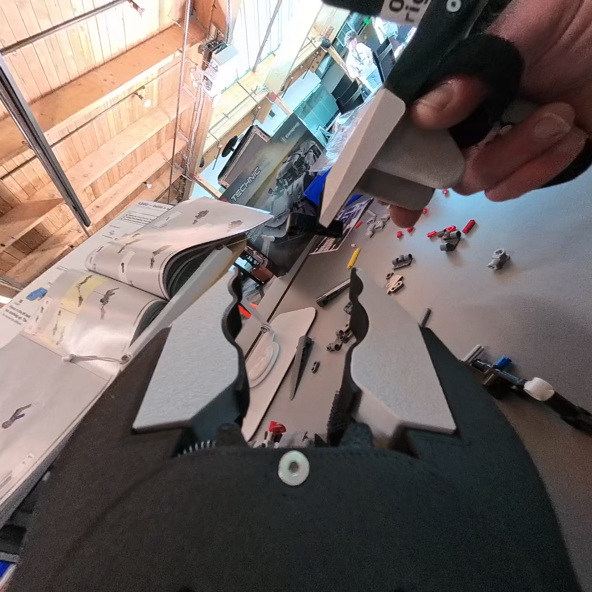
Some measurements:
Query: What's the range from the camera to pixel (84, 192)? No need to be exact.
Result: approx. 451 centimetres
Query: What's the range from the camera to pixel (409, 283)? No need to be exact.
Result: approx. 27 centimetres
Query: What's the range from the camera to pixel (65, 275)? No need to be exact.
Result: approx. 37 centimetres
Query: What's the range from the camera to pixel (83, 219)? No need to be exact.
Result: approx. 418 centimetres
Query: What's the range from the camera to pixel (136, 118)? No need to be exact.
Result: approx. 435 centimetres
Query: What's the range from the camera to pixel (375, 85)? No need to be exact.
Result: approx. 288 centimetres
